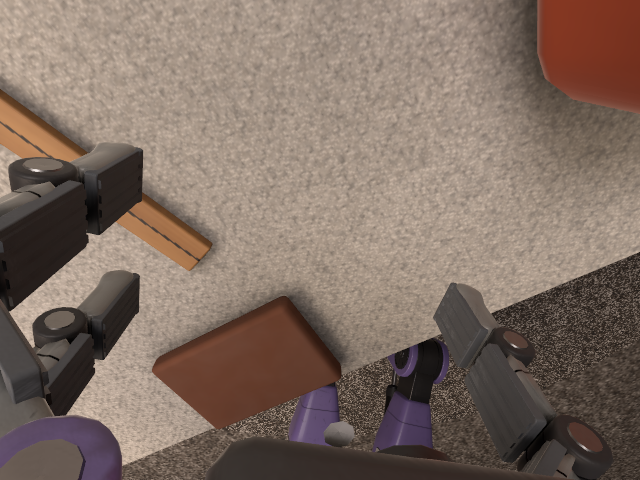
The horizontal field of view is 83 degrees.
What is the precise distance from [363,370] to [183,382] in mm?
1196

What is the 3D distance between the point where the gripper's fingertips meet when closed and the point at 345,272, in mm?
180

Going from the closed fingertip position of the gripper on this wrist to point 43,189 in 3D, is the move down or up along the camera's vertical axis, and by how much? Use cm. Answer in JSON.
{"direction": "up", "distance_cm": 2.5}

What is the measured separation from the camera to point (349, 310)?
13.79 inches

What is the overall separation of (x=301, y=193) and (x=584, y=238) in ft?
0.810

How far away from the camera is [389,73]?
0.252 meters

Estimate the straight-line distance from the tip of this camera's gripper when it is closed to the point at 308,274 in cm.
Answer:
17.8

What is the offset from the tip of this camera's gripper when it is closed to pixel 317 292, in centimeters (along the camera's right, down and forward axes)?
(0.6, 3.6, 18.6)

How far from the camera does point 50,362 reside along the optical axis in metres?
0.107

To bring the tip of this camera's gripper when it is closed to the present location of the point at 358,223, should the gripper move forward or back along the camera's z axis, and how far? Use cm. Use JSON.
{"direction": "forward", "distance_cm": 15.3}

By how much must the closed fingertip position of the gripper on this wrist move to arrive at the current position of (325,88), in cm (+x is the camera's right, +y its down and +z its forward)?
(1.2, -11.9, 10.3)

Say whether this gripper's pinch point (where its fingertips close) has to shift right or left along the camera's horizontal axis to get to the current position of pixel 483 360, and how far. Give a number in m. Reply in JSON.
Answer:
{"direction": "right", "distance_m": 0.065}

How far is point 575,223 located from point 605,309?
132.4cm

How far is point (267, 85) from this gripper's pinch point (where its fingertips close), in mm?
161

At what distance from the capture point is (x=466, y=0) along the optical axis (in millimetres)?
232

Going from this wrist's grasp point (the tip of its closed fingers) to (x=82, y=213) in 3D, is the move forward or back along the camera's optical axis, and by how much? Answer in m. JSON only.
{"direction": "back", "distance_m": 0.056}

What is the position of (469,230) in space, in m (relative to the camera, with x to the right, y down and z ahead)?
(0.127, -0.008, 0.310)

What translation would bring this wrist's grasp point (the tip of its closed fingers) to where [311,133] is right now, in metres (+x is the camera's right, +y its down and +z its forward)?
(0.002, -0.092, 0.118)

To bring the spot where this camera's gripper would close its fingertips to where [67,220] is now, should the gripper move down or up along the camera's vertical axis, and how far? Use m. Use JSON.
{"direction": "up", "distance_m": 0.018}

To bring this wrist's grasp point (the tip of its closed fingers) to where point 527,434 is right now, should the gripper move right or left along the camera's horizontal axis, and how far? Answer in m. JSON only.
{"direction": "right", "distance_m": 0.067}
